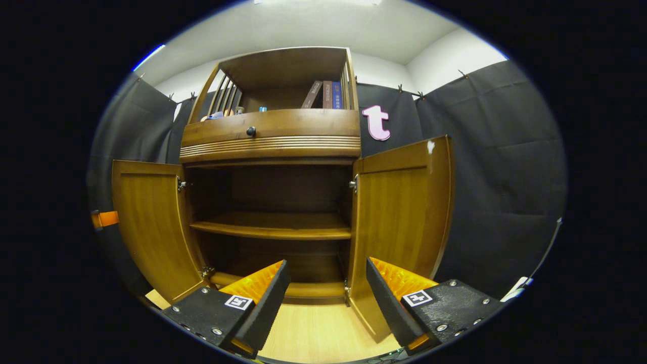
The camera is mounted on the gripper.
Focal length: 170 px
Check which of the spot at (x=404, y=109) and the spot at (x=289, y=134) is farther from the camera. the spot at (x=404, y=109)
Less than 2000 millimeters between the lens and the spot at (x=374, y=91)? yes
Please compute the straight-line distance between the spot at (x=404, y=109) and the spot at (x=348, y=120). Give it in mm. ~1159 millimeters
Compute the depth of the spot at (x=237, y=119) in camera coordinates. Give it in mm. ~247 millimeters
Compute the depth of the spot at (x=262, y=117) in camera coordinates. Give it in mm. ~249 millimeters
What's the camera's distance to the spot at (x=348, y=120)? Give it in mm. ~258 millimeters
What is the depth value of the spot at (x=281, y=150)? Give it in mm. ~251 millimeters
